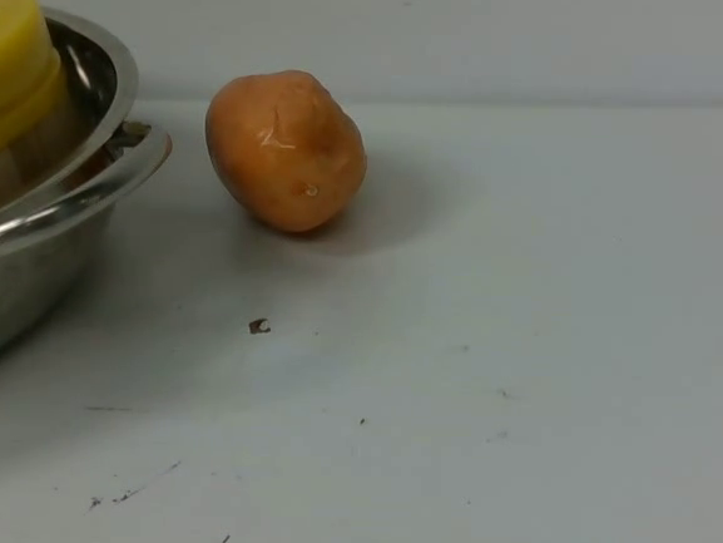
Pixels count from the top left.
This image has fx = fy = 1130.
1. What distance is the spot at x=19, y=474 from the camera at? Spell it out.
thirty-eight centimetres
2. What distance is the spot at x=538, y=55 from the camera at? Spell it out.
fifty-seven centimetres
3. What distance is the spot at x=555, y=95 from the camera at? Spell it out.
fifty-eight centimetres
4. What distance is the spot at x=624, y=450 from the camera at? Spell it out.
thirty-five centimetres
